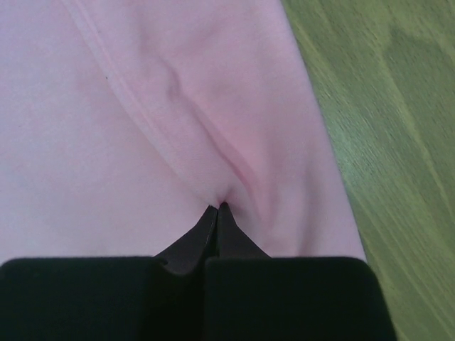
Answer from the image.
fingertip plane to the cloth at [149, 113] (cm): 3.4
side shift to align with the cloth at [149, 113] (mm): 35 left
